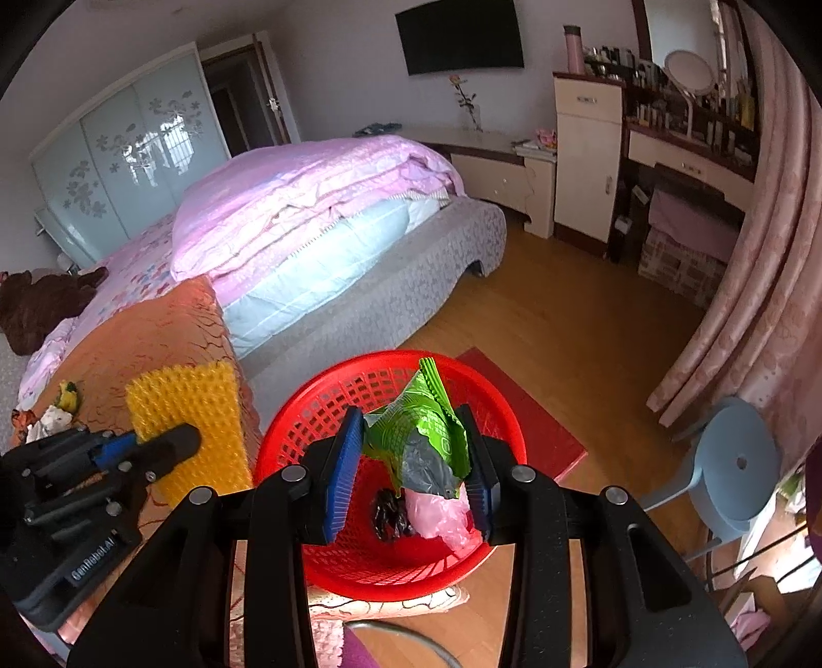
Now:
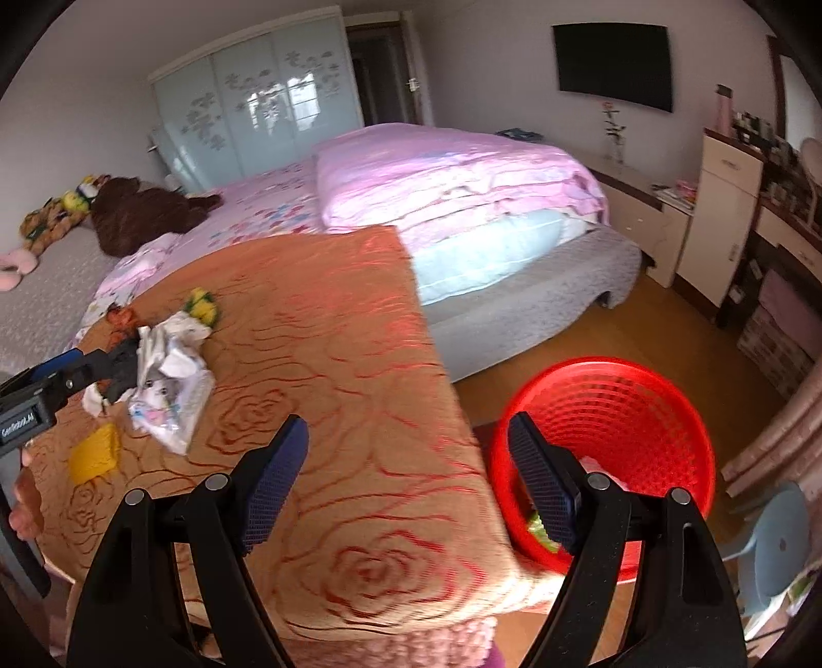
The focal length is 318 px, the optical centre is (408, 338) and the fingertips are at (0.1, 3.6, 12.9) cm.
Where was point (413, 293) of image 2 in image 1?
[211, 339]
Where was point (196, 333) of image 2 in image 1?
[62, 421]
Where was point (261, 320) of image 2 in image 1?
[102, 397]
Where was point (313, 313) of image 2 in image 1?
[129, 382]
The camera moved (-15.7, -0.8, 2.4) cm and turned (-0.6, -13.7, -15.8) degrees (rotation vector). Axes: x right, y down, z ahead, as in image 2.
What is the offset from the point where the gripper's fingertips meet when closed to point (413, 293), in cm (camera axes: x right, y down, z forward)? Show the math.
Same point in image 1: (211, 339)
Lens distortion: too large to triangulate
Depth ≈ 32.6 cm
Right of the camera = (x - centre x) × depth / focal length = (413 - 408) × 32.6 / 318 = 0.5 cm
Down from the camera = (y - centre y) × depth / focal length = (293 - 338) × 32.6 / 318 = -4.6 cm
Offset = (right, down, depth) - fingertips = (0.5, -4.6, 32.6) - (0.1, 3.6, 12.9) = (0.4, -8.2, 19.7) cm
Would closing now pinch that exact spot? no
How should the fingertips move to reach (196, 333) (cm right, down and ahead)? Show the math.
Same point in image 1: (62, 421)
Lens distortion: too large to triangulate
Depth ≈ 25.5 cm
Right of the camera ≈ -20.3 cm
Down from the camera ≈ -0.5 cm
Offset = (right, down, depth) - fingertips = (-20.3, -0.5, 25.5) - (0.1, 3.6, 12.9) = (-20.4, -4.1, 12.6) cm
Would closing now pinch that exact spot? no
